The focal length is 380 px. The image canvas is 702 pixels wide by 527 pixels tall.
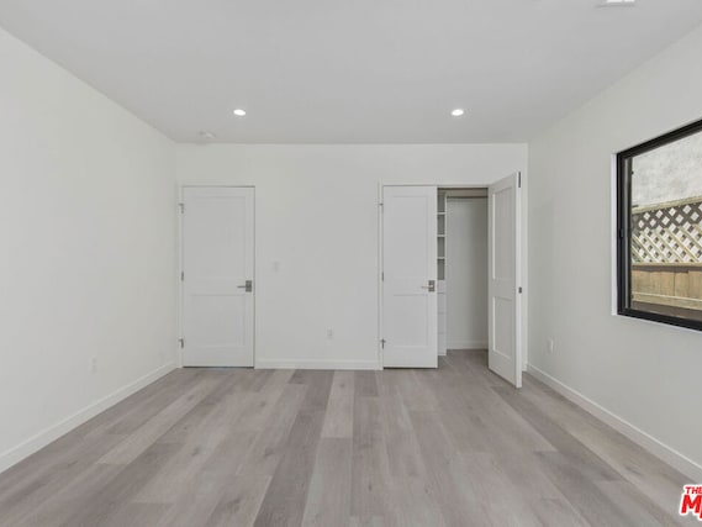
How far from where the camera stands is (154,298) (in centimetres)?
391

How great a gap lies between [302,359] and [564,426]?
8.62 feet

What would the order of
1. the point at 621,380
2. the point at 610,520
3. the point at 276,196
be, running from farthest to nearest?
the point at 276,196 > the point at 621,380 > the point at 610,520

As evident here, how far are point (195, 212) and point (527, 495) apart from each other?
408 centimetres

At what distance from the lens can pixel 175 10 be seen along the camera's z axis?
2021 mm

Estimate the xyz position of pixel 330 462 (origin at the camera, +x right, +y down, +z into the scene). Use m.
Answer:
(-0.13, 1.23, 2.31)

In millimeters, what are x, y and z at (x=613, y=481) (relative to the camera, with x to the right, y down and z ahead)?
(1465, 1220, 2126)

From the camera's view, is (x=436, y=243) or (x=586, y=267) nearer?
(x=586, y=267)

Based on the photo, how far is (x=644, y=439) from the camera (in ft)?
8.34

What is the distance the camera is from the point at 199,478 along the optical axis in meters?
2.13

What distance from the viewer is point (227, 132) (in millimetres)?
3947

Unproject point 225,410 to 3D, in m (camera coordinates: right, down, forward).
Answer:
(-1.05, 1.22, 3.11)

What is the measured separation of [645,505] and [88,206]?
161 inches

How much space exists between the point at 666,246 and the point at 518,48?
162cm

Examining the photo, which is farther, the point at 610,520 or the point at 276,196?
the point at 276,196

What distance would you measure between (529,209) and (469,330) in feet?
6.41

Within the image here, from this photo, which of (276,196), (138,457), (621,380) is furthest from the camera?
(276,196)

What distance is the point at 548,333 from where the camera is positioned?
3.84 m

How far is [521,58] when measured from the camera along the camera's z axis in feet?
8.29

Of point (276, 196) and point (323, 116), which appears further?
point (276, 196)

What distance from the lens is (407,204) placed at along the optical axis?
438cm

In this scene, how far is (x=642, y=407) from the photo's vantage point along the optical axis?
8.52ft

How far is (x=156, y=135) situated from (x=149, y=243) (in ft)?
3.79
